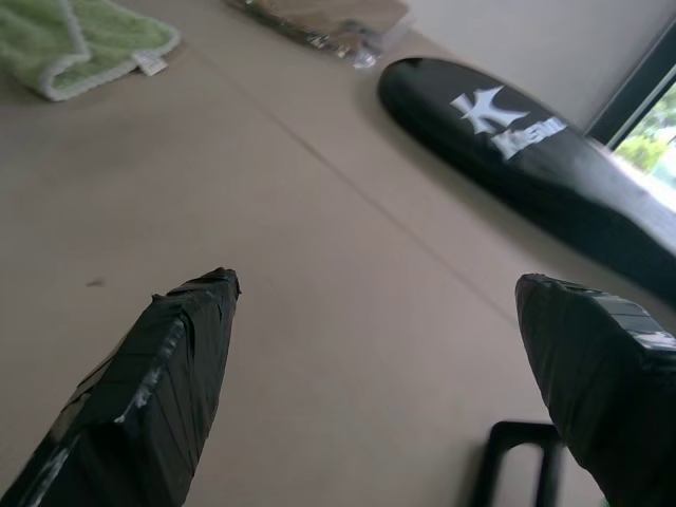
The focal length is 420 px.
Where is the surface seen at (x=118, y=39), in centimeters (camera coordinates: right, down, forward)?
(-19.2, -19.2, 37.0)

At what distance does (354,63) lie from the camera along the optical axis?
1.602 ft

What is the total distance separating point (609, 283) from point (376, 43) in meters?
0.383

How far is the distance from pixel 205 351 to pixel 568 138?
0.438 metres

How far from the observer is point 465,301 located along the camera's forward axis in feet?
0.924

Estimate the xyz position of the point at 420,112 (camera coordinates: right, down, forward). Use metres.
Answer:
(0.083, -0.132, 0.391)

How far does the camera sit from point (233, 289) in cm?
10.2

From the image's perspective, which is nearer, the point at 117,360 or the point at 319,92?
the point at 117,360

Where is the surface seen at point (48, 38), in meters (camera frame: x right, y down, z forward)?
(-0.230, -0.174, 0.333)

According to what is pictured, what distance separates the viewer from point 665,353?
0.200ft

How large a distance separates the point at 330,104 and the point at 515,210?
0.678 ft

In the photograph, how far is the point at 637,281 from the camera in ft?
1.120

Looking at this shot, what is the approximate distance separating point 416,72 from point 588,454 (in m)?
0.423

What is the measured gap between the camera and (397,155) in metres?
0.385

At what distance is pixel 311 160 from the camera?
35.0 centimetres

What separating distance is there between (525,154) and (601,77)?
698 millimetres

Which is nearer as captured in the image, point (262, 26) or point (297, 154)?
point (297, 154)

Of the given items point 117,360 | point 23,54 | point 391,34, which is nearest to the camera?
point 117,360

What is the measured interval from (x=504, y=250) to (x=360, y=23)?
1.154 ft

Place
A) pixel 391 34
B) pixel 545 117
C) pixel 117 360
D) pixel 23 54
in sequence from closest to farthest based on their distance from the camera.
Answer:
pixel 117 360
pixel 23 54
pixel 545 117
pixel 391 34

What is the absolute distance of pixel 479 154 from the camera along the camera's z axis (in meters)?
0.357

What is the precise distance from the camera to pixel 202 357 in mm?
77

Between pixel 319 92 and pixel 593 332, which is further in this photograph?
pixel 319 92
